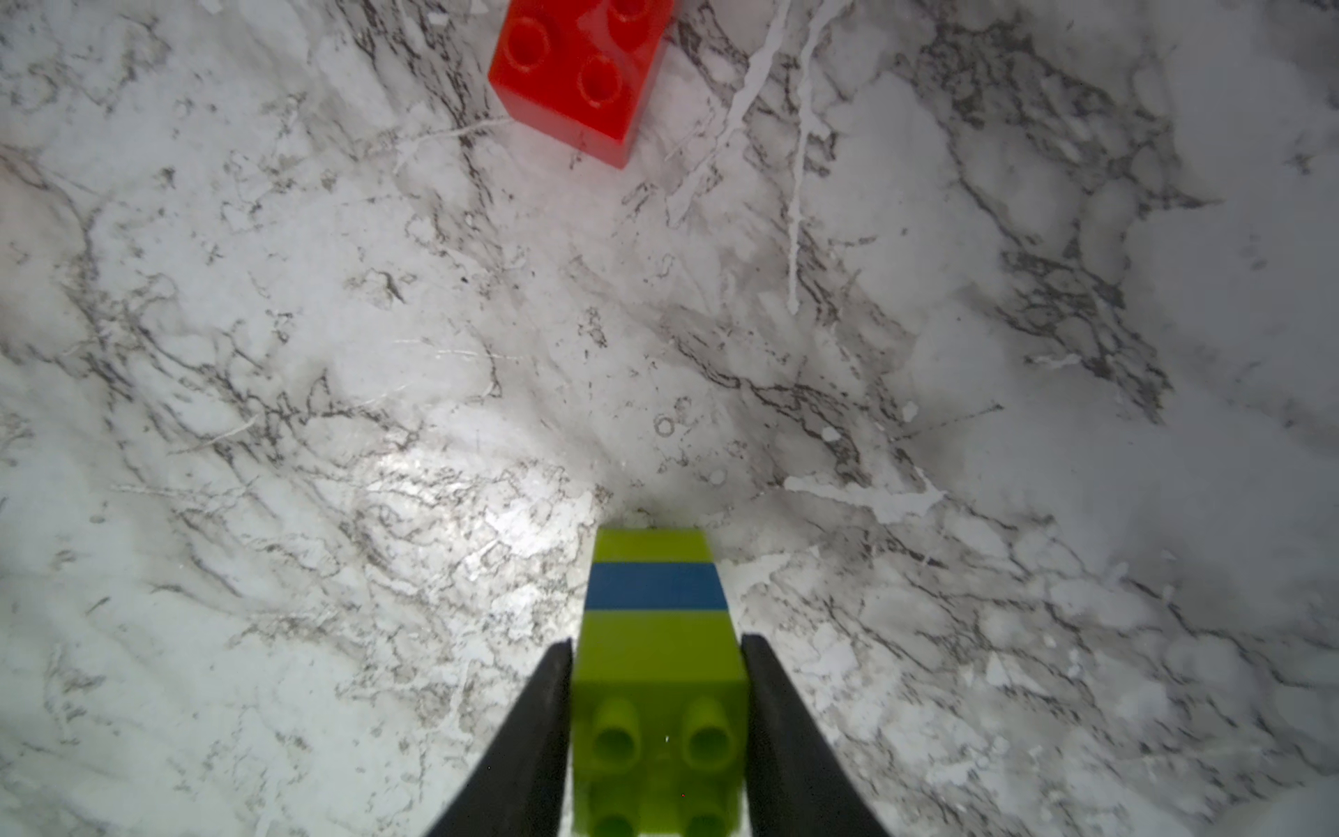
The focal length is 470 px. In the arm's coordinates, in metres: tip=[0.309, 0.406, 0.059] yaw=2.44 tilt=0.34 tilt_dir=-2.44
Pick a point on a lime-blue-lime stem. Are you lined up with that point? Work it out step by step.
Lime-blue-lime stem: at (656, 586)
Where the gripper would land: (655, 673)
Gap right in the image ~ 0.002 m
Gap up in the image ~ 0.011 m
Image right, in the arm's axes = (cos(yaw), sin(yaw)) = (cos(2.44), sin(2.44)) = (-0.764, 0.645)
Image up, in the arm's axes = (-sin(yaw), cos(yaw)) = (-0.645, -0.764)
Move = gap right * image right + gap up * image up = 0.002 * (-0.764, 0.645) + 0.011 * (-0.645, -0.764) = (-0.009, -0.007) m
New position = tip + move = (0.309, 0.406) + (-0.009, -0.007) = (0.300, 0.399) m
Distance to move = sqrt((-0.009)**2 + (-0.007)**2) = 0.011 m
Lined up (within 0.02 m)? 0.011 < 0.02, so yes
